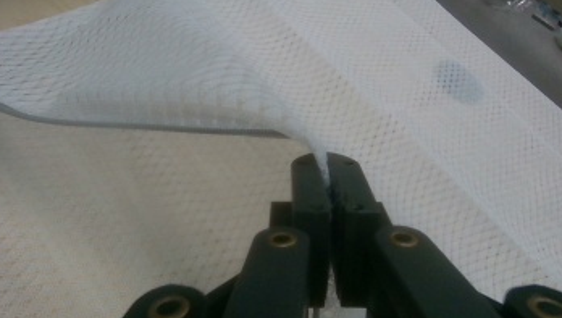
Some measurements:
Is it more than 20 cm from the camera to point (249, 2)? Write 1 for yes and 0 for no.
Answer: 1
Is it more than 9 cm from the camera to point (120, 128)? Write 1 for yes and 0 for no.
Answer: 1
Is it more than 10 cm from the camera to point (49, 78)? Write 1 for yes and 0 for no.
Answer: 1
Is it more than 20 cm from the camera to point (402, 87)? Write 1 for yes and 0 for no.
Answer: 1
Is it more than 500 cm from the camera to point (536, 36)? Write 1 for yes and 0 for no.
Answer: 0
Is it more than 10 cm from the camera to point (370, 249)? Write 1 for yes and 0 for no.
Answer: 0
